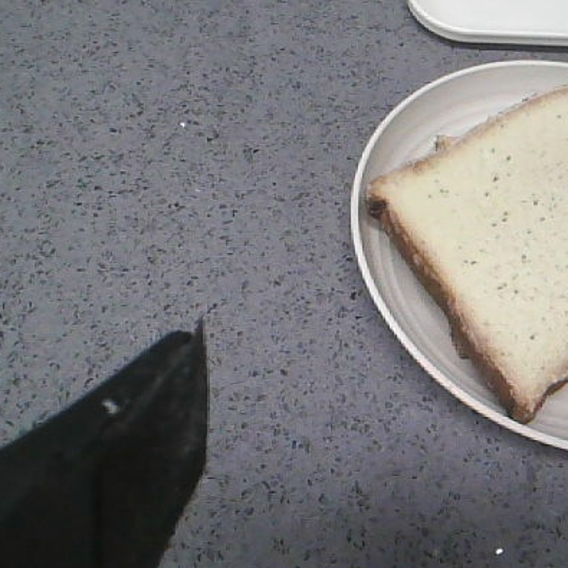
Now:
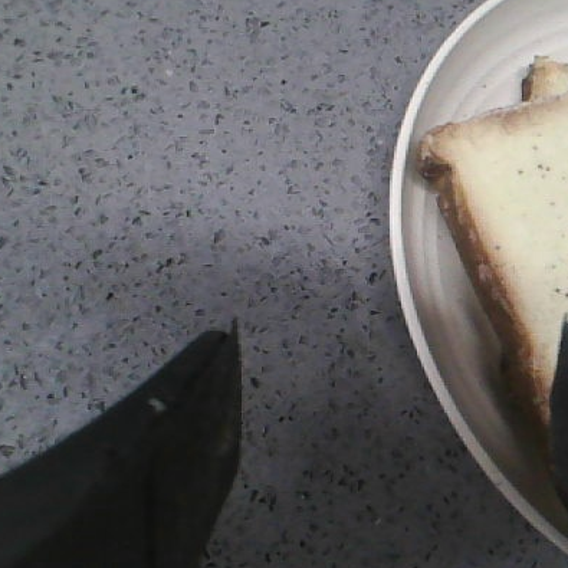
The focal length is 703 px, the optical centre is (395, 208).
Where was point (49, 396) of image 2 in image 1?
hidden
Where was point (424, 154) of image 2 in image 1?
[368, 197]
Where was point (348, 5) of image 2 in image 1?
[310, 130]
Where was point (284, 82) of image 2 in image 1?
[274, 184]
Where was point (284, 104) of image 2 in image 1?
[276, 197]
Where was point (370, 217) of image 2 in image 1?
[345, 258]
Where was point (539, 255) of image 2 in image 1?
[450, 243]
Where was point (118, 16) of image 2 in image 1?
[160, 163]
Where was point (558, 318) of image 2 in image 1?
[469, 277]
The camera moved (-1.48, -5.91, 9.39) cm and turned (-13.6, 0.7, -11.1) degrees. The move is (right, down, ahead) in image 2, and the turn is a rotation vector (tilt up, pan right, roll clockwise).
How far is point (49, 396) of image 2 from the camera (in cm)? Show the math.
Match in image 1: hidden, so can't triangulate
Estimated depth ≈ 17.9 cm
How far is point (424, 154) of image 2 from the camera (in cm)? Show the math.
Match in image 1: (368, 197)
Lens distortion: small
Without the rotation = (368, 197) rotated by (13.6, -0.7, 11.1) degrees = (378, 21)
Disparity in y = 21 − 154 = -133 px
Pixels from centre = 21 − 208 = -187 px
Depth = (focal length × move down − pixels from centre × move ahead) / disparity = (703 × (-5.91) − (-187) × 9.39) / (-133) = (-4154.73 − (-1755.93)) / (-133) = -2398.8 / (-133) = 18.0 cm
